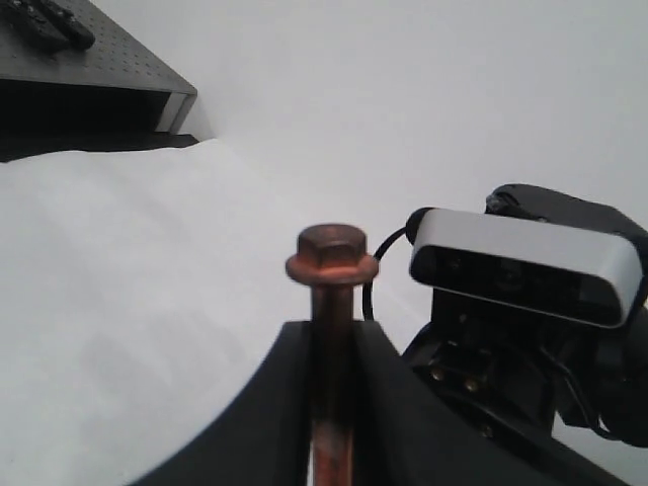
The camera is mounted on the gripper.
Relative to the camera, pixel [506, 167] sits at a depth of 664 mm.
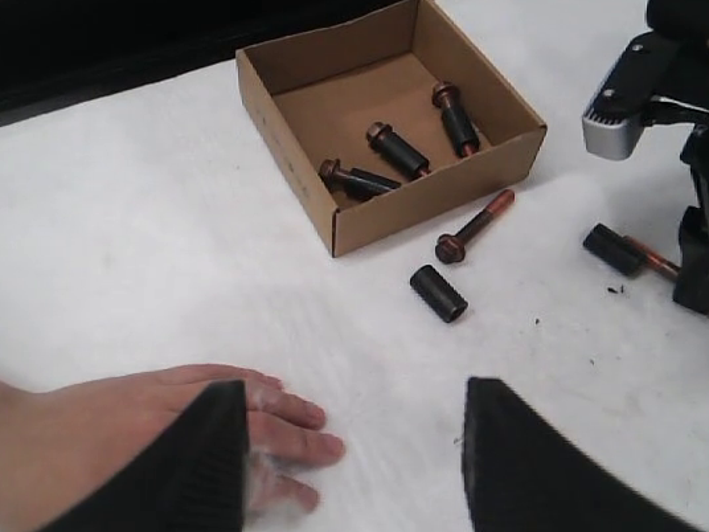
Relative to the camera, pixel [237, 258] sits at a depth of 404 mm.
